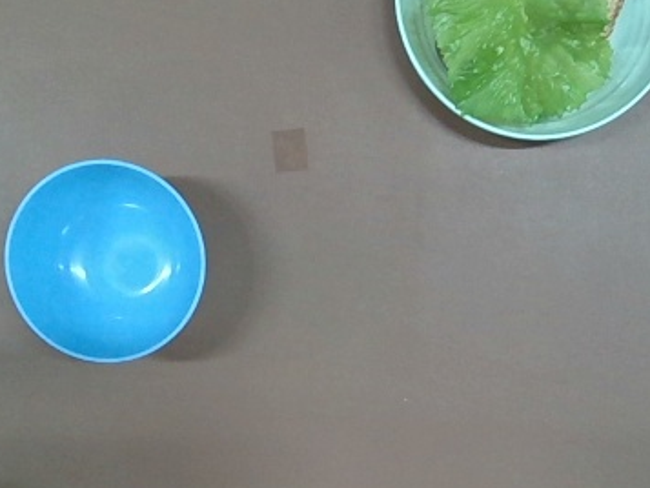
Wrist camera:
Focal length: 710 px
1. What's the distance to the surface at column 133, row 237 from the camera position?
20.2 in
2. How far is the surface at column 157, row 283 from the surface at column 505, row 279?
10.0 in
3. What is the depth value of the surface at column 505, row 279?
20.4 in
4. distance from the surface at column 121, row 217 to the surface at column 556, row 19?
12.8 in
5. Less than 16 in between the lens and the surface at column 99, row 64?
no
6. If you measured straight from the surface at column 133, row 237 to the surface at column 430, row 419 with a ruler, what would you get?
10.1 in
7. From this vantage point, how far off is the surface at column 430, row 419?
20.4 in
8. Give the depth of the surface at column 157, row 283 relative to the camera.
20.2 in
